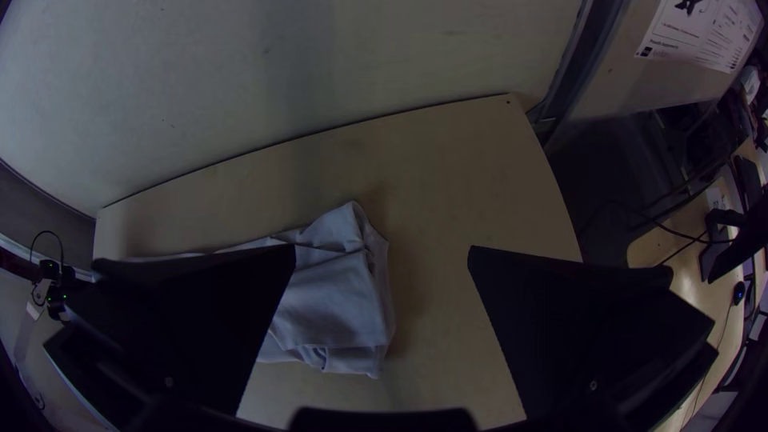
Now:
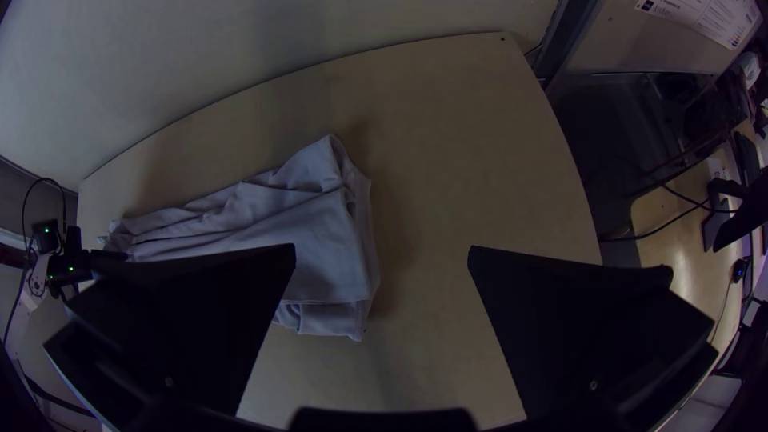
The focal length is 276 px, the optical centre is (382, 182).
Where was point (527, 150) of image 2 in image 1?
[526, 211]
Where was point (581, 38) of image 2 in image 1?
[581, 90]
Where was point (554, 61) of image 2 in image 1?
[556, 113]
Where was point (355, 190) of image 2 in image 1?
[374, 251]
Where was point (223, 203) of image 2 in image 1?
hidden
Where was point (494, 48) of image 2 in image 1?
[499, 112]
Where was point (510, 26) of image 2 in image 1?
[515, 86]
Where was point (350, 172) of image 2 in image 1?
[370, 235]
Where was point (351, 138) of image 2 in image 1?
[370, 202]
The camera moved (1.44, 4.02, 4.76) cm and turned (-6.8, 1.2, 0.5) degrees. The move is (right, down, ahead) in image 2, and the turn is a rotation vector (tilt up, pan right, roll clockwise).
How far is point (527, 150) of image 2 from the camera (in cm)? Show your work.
Same point in image 1: (526, 211)
Lens distortion: too large to triangulate
Depth by eye ~ 33.2 cm
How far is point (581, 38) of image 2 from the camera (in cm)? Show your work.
Same point in image 1: (581, 90)
Lens distortion: too large to triangulate
Depth by eye ~ 40.2 cm
